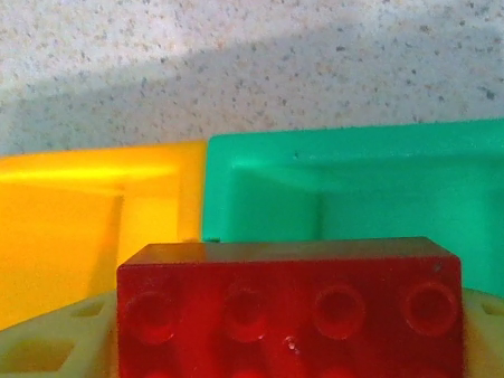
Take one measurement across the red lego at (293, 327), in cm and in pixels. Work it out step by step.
True size ≈ 6.0 cm
Edge pixels: (119, 327), (462, 327)
Size in pixels = 462 − 119 = 343 px
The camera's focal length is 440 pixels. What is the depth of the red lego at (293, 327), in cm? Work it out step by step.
Depth = focal length × true size ÷ size in pixels = 440 × 6.0 ÷ 343 = 7.7 cm
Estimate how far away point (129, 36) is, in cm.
27.7
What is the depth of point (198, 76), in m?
0.247
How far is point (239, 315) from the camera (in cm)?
7.5
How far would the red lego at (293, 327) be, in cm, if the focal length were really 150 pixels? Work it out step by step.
Depth = focal length × true size ÷ size in pixels = 150 × 6.0 ÷ 343 = 2.6 cm
